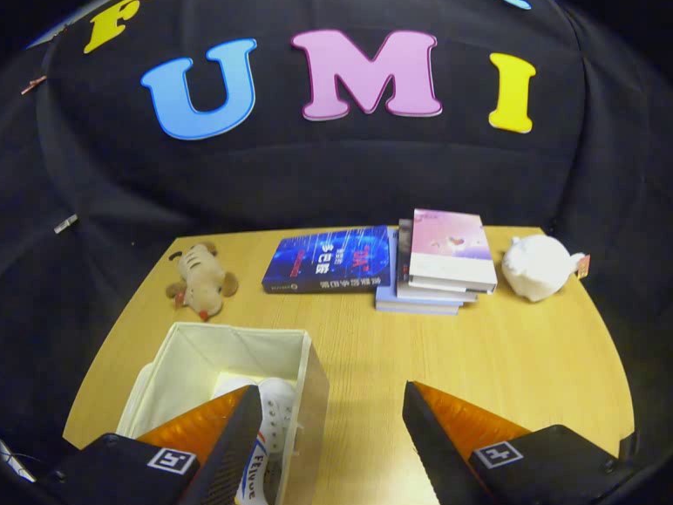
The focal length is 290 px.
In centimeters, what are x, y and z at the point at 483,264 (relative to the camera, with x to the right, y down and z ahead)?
(27.6, 2.1, 48.8)

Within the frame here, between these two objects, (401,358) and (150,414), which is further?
(401,358)

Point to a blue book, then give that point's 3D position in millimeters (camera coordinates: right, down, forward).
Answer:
(329, 259), at (-15, 16, 599)

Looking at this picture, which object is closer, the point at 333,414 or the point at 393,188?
the point at 333,414

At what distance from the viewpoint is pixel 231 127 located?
68.7 cm

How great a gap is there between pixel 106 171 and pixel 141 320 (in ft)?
2.150

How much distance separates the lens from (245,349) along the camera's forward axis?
0.339m

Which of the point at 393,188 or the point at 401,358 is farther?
the point at 393,188

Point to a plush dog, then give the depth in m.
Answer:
[201, 281], 0.582 m

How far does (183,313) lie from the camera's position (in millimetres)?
590

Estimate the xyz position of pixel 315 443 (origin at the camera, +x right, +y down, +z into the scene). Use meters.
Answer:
(-0.026, 0.266, 0.275)

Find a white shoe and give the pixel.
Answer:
[278, 411]

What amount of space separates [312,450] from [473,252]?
483mm

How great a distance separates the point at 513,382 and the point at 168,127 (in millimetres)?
1080

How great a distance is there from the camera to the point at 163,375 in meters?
0.286

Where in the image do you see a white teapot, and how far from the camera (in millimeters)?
(539,267), 462 millimeters

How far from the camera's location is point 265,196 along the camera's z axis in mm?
832

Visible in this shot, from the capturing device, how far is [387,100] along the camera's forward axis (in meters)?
0.647

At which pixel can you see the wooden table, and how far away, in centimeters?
[491, 362], 40.5 centimeters

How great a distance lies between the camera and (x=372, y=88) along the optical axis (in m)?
0.623

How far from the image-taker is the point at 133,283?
3.148 feet

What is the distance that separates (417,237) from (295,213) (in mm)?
424
